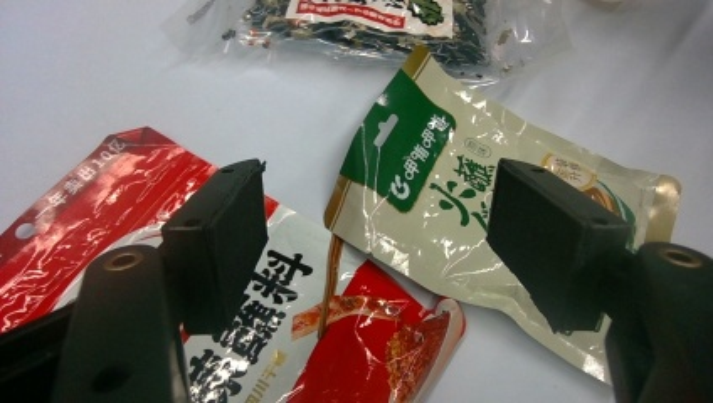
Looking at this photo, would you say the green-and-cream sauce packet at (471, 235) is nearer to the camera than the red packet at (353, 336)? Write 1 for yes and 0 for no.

0

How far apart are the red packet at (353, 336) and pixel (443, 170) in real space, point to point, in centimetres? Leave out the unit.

10.5

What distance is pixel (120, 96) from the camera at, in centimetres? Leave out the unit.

23.3

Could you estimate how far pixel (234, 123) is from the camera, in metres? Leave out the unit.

0.228

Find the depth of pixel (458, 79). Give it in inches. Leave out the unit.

9.5

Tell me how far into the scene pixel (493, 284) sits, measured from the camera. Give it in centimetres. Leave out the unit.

18.5

